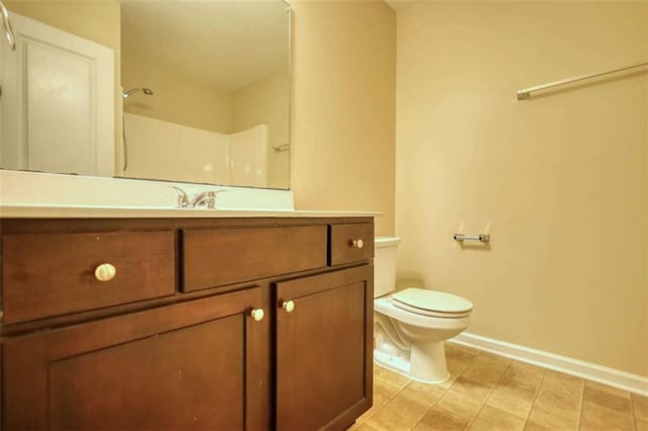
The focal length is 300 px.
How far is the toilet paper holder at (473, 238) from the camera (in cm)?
192.8
